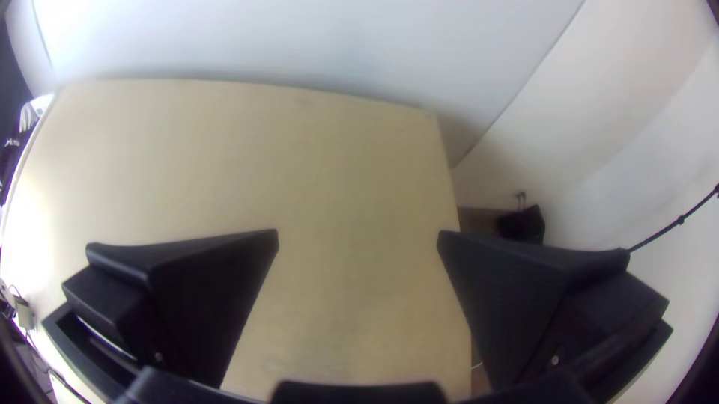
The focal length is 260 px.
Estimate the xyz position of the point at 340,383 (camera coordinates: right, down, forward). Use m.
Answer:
(-0.028, 0.299, 0.271)

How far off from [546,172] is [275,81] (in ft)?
4.05

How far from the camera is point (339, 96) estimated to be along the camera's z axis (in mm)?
550

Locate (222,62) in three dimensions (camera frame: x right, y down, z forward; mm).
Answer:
(-366, -291, 571)

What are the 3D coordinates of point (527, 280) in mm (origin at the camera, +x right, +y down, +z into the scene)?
(43, 28, 52)

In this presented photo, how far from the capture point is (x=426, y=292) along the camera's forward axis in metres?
0.37

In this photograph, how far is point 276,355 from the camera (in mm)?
275

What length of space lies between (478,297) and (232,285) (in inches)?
3.19

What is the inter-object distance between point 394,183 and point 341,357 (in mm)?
307

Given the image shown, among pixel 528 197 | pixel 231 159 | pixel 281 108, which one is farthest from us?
pixel 528 197

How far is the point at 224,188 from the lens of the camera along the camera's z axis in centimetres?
38.3

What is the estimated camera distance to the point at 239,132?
0.44 metres

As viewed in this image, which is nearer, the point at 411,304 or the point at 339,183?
the point at 411,304

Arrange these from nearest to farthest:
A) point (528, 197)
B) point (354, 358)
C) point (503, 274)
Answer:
point (503, 274), point (354, 358), point (528, 197)

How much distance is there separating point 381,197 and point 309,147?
0.518 ft

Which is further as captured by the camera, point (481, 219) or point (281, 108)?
point (481, 219)

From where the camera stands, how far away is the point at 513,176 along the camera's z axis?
42.17 inches

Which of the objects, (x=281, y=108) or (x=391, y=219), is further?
(x=281, y=108)

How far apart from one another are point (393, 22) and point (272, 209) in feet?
1.53

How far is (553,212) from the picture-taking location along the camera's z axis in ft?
4.27

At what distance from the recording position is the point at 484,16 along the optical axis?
1.536ft

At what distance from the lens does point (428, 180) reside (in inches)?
19.06

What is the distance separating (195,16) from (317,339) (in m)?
0.71
